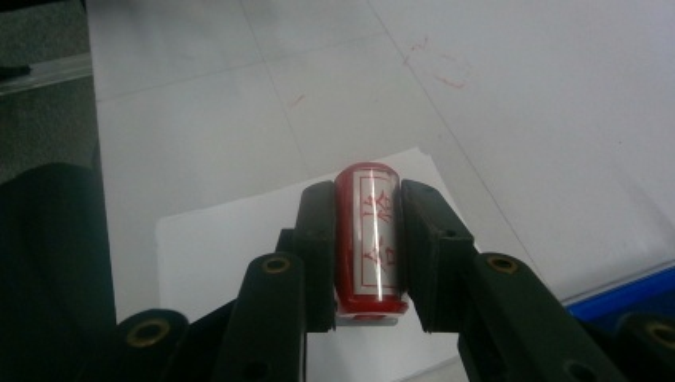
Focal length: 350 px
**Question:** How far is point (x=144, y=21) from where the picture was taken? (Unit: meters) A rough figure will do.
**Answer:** about 0.24 meters

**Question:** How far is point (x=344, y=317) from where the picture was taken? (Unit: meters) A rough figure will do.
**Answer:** about 0.09 meters

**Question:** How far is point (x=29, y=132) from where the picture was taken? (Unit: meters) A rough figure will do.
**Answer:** about 1.14 meters

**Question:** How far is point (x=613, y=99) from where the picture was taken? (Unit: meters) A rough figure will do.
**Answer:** about 0.23 meters

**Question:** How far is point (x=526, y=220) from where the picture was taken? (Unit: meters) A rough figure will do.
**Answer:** about 0.19 meters

